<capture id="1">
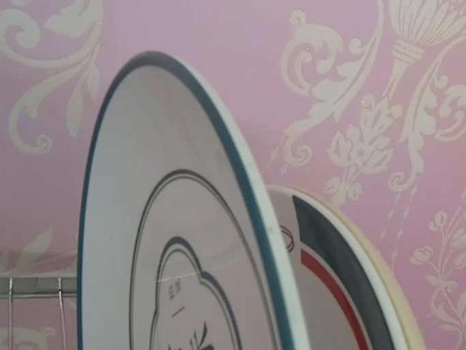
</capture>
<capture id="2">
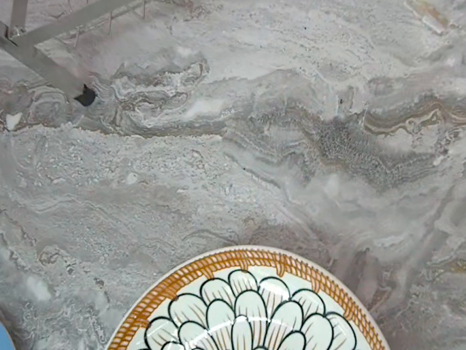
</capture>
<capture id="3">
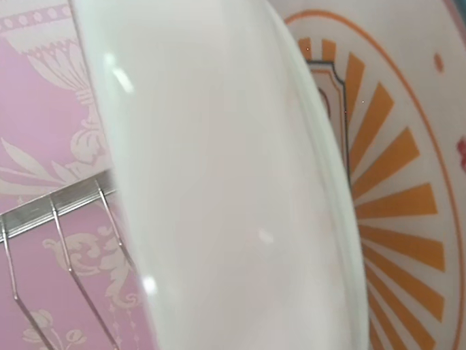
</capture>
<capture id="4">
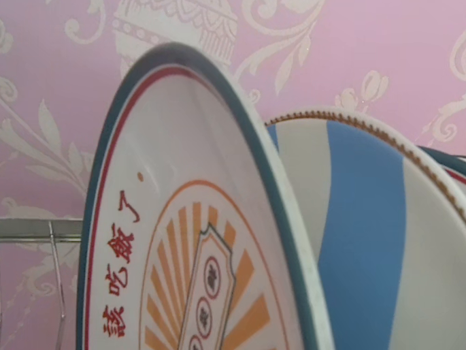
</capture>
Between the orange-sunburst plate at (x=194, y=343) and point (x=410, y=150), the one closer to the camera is point (x=410, y=150).
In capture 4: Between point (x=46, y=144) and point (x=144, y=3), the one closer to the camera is point (x=144, y=3).
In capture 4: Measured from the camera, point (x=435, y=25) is thirteen inches away.
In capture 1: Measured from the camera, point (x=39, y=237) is fourteen inches away.
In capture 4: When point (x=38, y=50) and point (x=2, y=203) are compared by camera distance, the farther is point (x=2, y=203).
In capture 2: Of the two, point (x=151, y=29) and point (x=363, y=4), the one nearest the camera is point (x=363, y=4).
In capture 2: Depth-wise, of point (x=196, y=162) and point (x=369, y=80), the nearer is point (x=369, y=80).
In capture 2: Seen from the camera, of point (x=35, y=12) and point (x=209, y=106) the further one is point (x=35, y=12).
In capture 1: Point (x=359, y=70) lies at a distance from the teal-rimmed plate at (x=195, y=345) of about nine inches.
